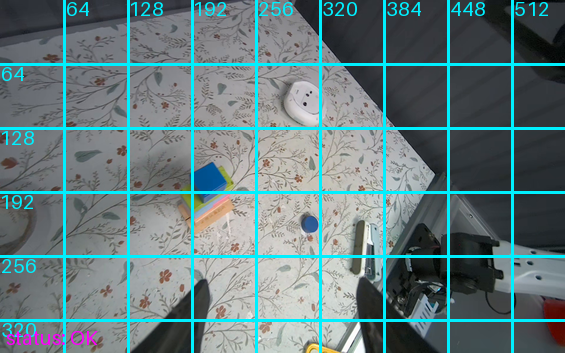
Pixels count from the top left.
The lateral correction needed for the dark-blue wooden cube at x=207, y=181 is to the left.
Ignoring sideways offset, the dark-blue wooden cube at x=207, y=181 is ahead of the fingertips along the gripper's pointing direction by 13.8 cm.
